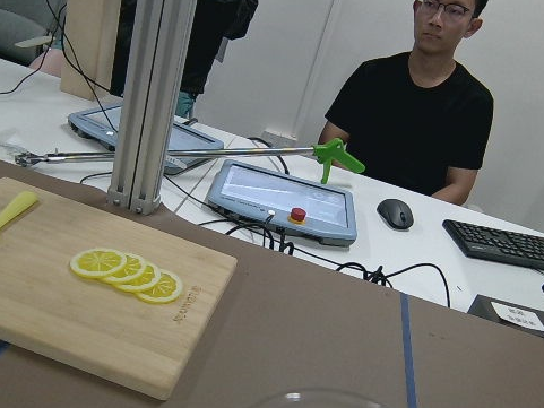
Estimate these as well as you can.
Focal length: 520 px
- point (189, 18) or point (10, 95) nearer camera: point (189, 18)
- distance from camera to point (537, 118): 2.46 meters
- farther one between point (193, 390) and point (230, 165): point (230, 165)
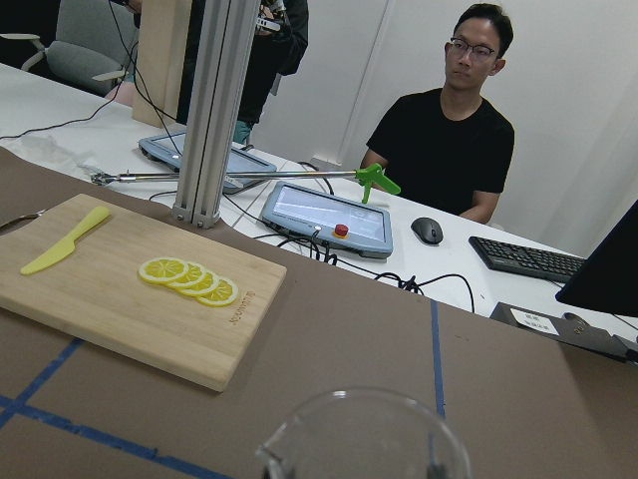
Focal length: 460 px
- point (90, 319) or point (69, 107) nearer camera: point (90, 319)
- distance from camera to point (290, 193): 1.13 meters
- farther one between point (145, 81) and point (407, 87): point (407, 87)
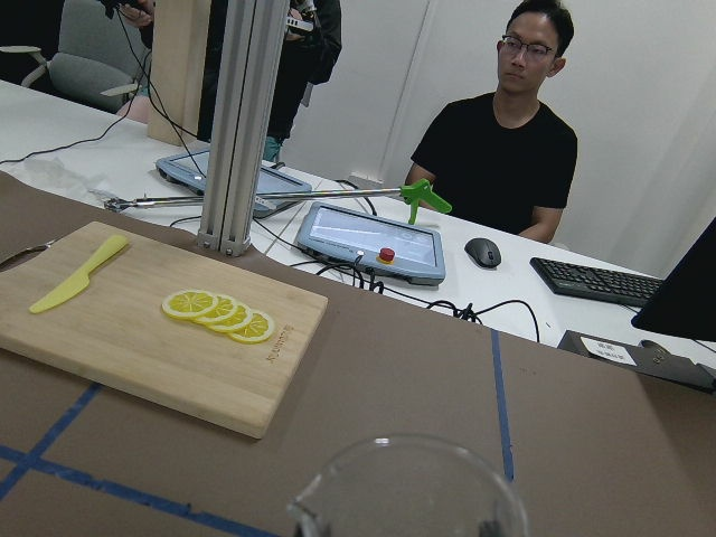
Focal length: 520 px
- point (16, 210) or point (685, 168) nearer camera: point (16, 210)
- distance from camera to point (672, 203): 2.32 meters
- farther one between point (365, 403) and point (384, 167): point (384, 167)
